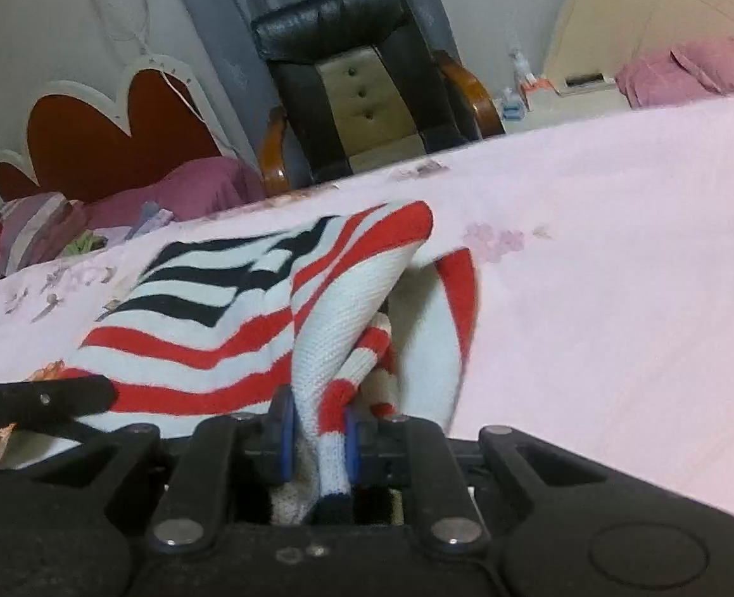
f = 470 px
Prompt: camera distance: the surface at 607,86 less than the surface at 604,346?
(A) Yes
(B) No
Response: B

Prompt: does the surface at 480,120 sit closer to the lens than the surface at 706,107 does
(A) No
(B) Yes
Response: A

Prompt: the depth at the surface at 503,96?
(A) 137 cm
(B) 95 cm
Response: A

